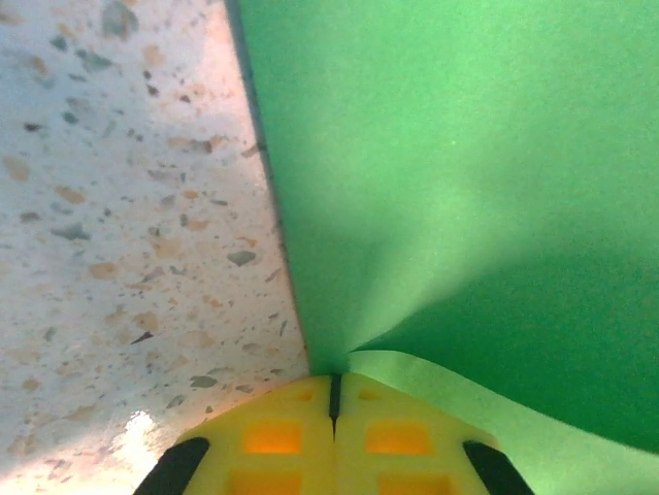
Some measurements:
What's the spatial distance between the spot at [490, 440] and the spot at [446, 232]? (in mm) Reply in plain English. I get 36 mm.
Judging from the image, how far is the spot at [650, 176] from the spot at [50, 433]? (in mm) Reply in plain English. Just about 119 mm.
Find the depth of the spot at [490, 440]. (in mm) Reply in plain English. 63 mm or so.
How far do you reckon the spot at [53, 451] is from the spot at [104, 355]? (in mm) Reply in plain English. I get 21 mm.
